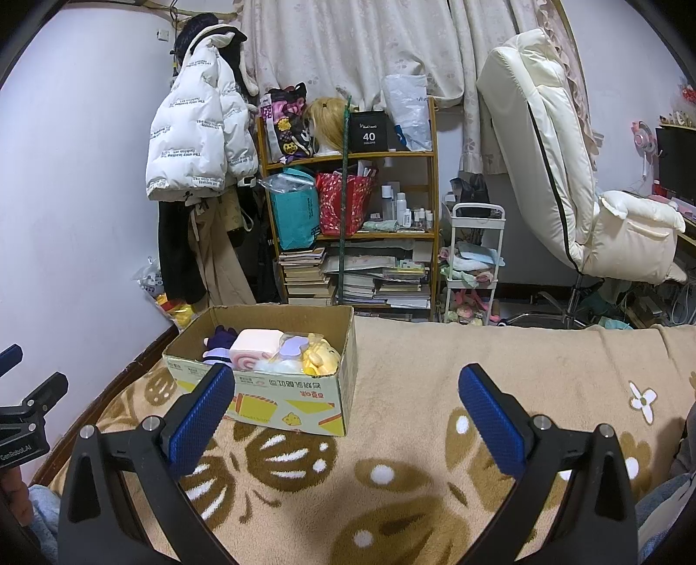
Distance, the bagged lilac toy at (292, 348) to the dark purple plush at (222, 339)? Answer in centimetres.
Around 14.5 cm, point to point.
For the white trolley at (474, 261) and the point at (244, 211), whose distance to the camera is larger?
The point at (244, 211).
Work out how far the cardboard box at (279, 402) is from the camera's viewpoint. Answer in centimetres.
About 27.8 cm.
Find the distance between the pink roll-cake plush at (255, 348) and the camera. Answer in centimetres.
The camera is 34.2 cm from the pink roll-cake plush at (255, 348).
